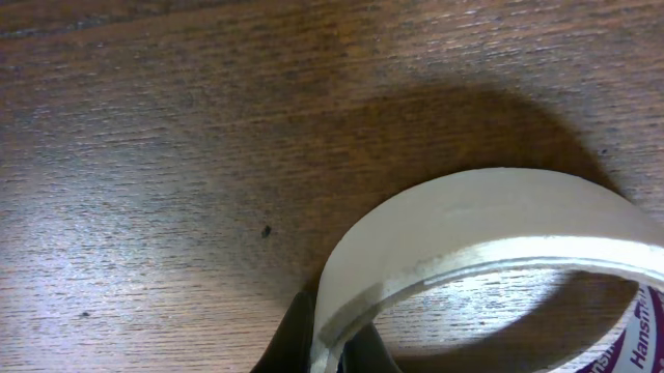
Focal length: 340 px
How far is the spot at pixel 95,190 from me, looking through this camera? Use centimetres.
The spot at pixel 95,190 sits 8.3 centimetres from the camera.
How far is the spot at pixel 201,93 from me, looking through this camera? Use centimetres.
The spot at pixel 201,93 sits 7.1 centimetres from the camera.
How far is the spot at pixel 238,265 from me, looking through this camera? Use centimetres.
The spot at pixel 238,265 sits 9.3 centimetres from the camera.
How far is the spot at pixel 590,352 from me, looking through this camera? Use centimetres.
The spot at pixel 590,352 sits 10.2 centimetres from the camera.
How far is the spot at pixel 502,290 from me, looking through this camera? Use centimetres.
The spot at pixel 502,290 sits 9.2 centimetres from the camera.
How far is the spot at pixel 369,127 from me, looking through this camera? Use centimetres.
The spot at pixel 369,127 sits 7.3 centimetres from the camera.
